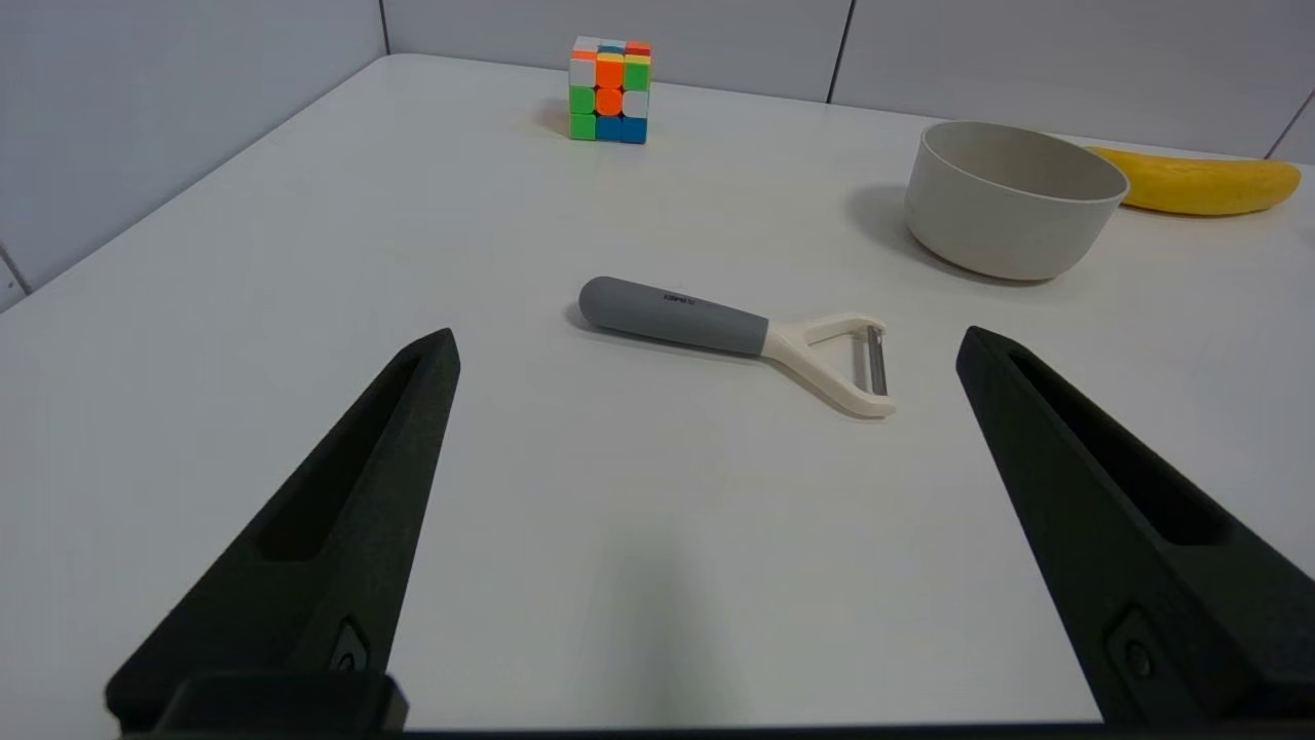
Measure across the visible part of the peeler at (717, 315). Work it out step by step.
Actual span ≈ 13.5 cm
Endpoints: (604, 276), (885, 373)
Span in pixels = √((885 − 604)² + (373 − 276)²) = 297 px
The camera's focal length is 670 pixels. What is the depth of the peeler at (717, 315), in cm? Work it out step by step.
Depth = focal length × actual span / span in pixels = 670 × 13.5 / 297 = 30.5 cm
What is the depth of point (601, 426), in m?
0.262
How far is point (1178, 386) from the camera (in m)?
0.319
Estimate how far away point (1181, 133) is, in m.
0.603
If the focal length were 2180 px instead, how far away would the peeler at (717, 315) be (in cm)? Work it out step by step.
Depth = focal length × actual span / span in pixels = 2180 × 13.5 / 297 = 99.1 cm
